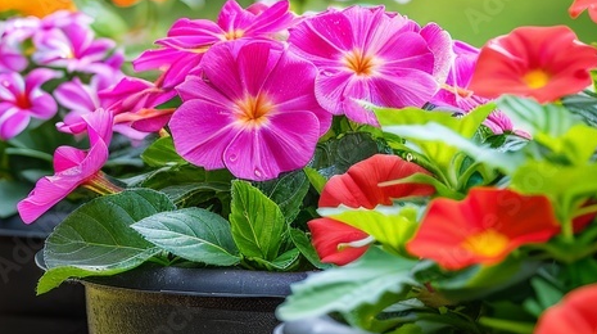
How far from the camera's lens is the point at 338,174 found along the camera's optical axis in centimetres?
56

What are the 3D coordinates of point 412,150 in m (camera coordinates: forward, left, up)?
(0.49, -0.04, 0.01)

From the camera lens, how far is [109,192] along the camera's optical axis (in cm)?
63

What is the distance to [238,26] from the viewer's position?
61cm

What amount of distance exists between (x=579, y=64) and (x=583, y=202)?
7 cm

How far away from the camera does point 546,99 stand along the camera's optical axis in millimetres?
463

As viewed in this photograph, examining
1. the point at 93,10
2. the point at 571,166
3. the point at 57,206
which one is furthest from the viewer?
the point at 93,10

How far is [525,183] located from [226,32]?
0.75ft

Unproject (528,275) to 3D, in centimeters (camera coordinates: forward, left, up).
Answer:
(42, -8, -4)

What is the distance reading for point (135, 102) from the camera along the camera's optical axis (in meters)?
0.62

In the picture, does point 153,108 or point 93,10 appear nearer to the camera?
point 153,108

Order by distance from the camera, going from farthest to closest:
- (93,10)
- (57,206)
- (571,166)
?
1. (93,10)
2. (57,206)
3. (571,166)

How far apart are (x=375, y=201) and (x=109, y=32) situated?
0.49 m

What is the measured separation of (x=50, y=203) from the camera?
0.60 metres

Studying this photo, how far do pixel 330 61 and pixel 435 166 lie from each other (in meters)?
0.10

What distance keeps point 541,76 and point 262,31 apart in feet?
0.53

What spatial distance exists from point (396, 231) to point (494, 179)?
7 cm

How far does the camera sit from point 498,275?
0.42m

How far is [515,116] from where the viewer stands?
436 millimetres

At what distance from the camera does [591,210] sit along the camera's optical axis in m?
0.42

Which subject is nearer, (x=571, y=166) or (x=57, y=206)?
(x=571, y=166)

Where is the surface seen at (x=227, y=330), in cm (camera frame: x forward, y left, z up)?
(54, 3, -7)
